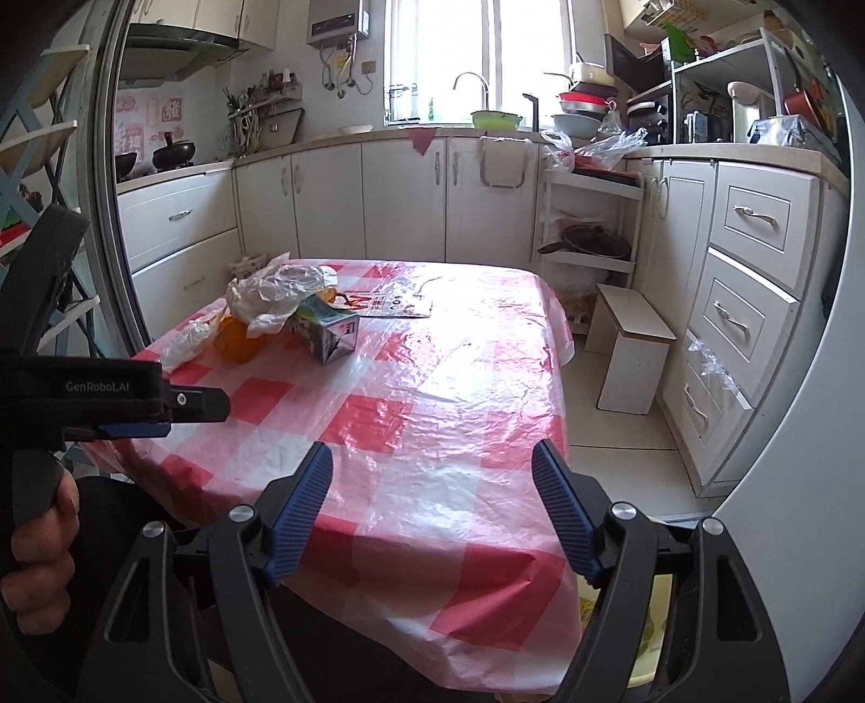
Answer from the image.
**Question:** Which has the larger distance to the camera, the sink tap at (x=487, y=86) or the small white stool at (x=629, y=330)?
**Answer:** The sink tap

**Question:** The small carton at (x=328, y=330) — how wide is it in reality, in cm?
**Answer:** 5.3 cm

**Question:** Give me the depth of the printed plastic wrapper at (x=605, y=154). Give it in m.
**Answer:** 0.883 m

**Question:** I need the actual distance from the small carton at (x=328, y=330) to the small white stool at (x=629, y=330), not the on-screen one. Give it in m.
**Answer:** 0.754 m

